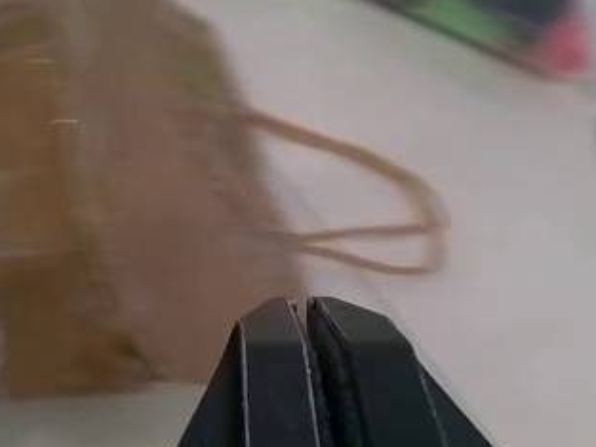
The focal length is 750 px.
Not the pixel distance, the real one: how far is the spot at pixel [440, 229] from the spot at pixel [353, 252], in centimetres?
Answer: About 6.7 cm.
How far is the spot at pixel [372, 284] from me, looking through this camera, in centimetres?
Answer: About 35.7 cm.
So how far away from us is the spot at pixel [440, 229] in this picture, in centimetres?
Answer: About 41.0 cm.
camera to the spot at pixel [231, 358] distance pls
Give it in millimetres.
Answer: About 78 mm.
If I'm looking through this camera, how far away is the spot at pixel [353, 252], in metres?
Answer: About 0.364 m.
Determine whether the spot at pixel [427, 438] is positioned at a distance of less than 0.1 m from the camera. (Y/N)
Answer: Y.
